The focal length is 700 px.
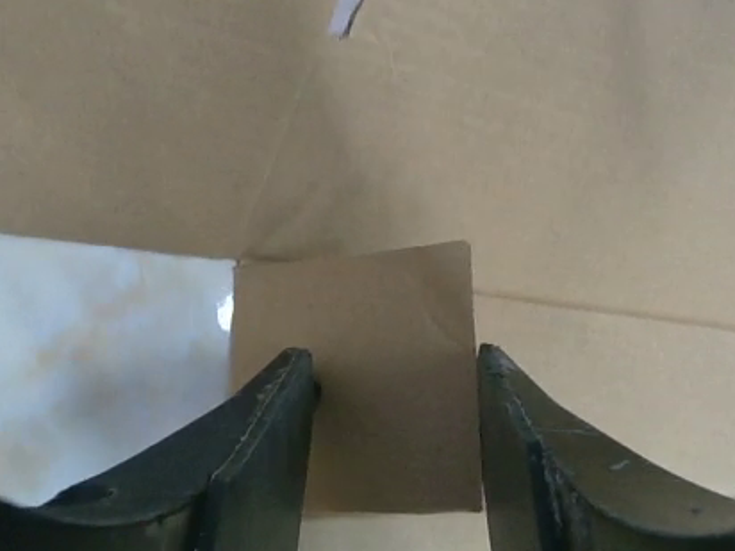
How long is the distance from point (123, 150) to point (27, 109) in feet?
0.070

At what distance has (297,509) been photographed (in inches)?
4.71

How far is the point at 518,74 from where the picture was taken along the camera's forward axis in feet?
0.748

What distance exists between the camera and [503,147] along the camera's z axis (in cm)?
21.8

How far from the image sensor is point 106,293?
0.505 feet

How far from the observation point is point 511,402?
0.109 meters

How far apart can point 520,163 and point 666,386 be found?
0.296 ft

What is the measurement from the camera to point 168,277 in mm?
161

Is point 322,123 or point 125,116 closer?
point 125,116

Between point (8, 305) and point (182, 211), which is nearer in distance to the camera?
point (8, 305)

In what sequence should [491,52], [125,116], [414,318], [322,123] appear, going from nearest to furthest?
[414,318] → [125,116] → [322,123] → [491,52]

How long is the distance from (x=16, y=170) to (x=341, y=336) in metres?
0.078

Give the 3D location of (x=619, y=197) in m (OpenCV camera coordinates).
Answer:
(0.088, -0.027, 0.240)

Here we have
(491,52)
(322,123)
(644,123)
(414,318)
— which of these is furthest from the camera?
(644,123)

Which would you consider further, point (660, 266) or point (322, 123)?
point (660, 266)

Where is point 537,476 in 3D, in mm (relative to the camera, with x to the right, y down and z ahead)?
(20, 24, 81)

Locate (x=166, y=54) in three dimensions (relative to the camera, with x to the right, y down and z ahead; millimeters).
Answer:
(-49, -54, 172)

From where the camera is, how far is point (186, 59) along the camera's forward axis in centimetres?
17.4

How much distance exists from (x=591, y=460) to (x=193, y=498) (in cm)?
4.8

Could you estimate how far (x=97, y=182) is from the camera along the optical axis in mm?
158

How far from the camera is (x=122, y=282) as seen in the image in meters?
0.156

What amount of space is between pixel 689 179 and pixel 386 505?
0.190m

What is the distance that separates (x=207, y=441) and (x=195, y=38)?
0.385 feet
